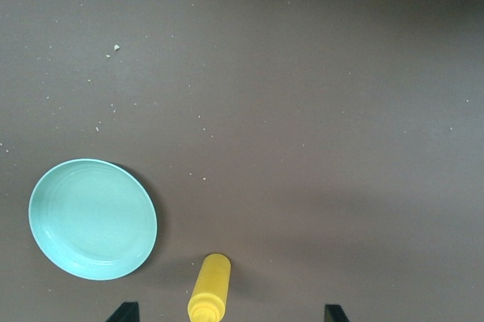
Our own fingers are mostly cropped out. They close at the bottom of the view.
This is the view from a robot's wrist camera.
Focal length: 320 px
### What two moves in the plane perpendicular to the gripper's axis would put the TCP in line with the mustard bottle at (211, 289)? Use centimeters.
left 4.5, then down 8.9

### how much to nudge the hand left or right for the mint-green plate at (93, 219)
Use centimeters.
left 24.9

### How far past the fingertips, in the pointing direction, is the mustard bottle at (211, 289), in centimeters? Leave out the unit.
23.8

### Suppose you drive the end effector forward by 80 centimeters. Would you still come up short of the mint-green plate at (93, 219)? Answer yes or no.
No.

